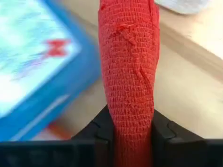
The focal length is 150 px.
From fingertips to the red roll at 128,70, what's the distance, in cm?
4.3 centimetres away.
